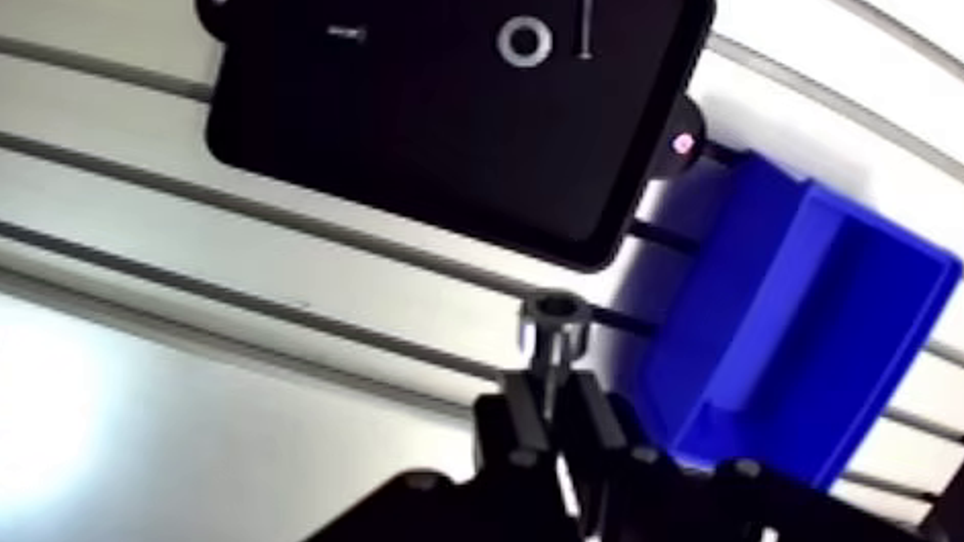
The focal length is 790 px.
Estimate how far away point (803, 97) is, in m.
0.340
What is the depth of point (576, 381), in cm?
16.8
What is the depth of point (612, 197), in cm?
36.0
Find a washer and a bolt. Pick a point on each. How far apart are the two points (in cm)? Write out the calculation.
Washer: pixel (524, 39), depth: about 33.0 cm
Bolt: pixel (553, 322), depth: about 16.1 cm
Gap across the image: about 12.8 cm
Depth gap = 33.0 - 16.1 = 16.9 cm
Straight-line distance = sqrt(gap across the image^2 + depth gap^2) = sqrt(12.8^2 + 16.9^2) = 21.2 cm
